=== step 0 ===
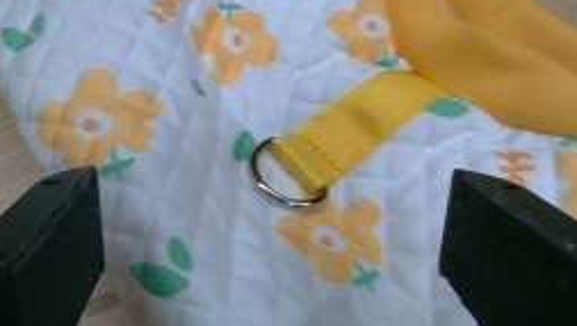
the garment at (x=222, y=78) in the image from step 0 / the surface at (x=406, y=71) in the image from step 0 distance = 0.058 m
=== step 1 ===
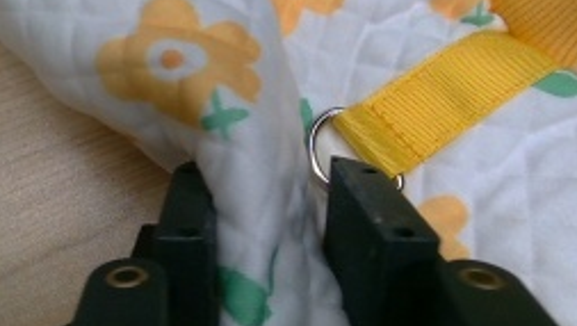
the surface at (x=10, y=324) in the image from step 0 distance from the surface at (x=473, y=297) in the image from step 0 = 0.076 m
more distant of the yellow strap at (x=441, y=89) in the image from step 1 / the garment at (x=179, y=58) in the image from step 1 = the yellow strap
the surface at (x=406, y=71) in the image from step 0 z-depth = 0.160 m
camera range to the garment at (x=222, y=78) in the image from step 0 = 0.152 m
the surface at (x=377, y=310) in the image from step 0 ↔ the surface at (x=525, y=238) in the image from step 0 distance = 0.056 m
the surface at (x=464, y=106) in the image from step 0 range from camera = 0.153 m
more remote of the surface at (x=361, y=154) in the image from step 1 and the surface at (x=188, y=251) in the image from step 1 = the surface at (x=361, y=154) in the image from step 1
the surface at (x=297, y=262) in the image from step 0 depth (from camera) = 0.131 m
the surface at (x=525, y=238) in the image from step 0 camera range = 0.079 m
